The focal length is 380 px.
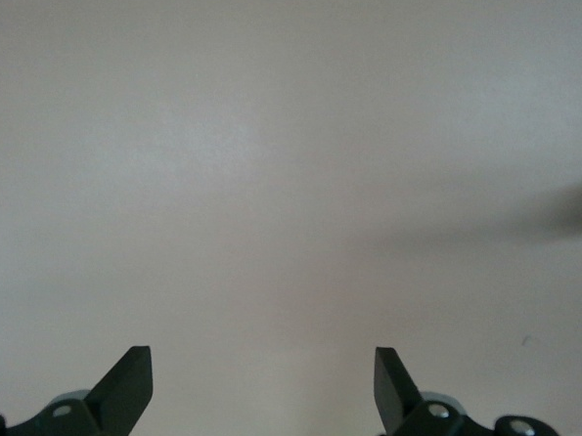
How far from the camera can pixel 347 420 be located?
0.661 meters

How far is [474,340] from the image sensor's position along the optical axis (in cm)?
62.1

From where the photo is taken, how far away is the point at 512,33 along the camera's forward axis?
1.794 feet

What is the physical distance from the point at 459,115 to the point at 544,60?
137 mm

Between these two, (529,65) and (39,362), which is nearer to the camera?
(529,65)

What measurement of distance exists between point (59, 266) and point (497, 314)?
74.9 centimetres

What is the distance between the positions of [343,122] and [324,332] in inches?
13.62

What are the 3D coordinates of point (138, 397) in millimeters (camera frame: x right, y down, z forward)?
(-56, 66, 136)

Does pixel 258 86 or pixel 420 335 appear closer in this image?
pixel 258 86

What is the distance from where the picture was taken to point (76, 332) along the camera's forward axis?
2.220 feet

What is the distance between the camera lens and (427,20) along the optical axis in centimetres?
55.3

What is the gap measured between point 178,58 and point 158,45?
3.6 centimetres

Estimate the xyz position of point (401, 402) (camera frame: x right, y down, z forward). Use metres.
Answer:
(0.034, 0.056, 0.114)

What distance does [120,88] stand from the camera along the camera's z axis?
602 millimetres

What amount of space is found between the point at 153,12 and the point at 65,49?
15.6 cm

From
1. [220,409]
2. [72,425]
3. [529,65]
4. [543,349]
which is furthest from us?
[220,409]

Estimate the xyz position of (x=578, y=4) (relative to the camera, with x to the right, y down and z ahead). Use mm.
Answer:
(399, -297, 535)

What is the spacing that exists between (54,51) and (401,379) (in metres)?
0.708

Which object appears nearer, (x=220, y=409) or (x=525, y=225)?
(x=525, y=225)

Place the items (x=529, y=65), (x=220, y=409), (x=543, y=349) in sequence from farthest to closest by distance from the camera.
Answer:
1. (x=220, y=409)
2. (x=543, y=349)
3. (x=529, y=65)

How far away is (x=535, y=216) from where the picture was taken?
58.3 cm

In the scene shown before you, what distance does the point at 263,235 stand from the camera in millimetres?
621

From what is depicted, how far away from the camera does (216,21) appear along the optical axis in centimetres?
57.6
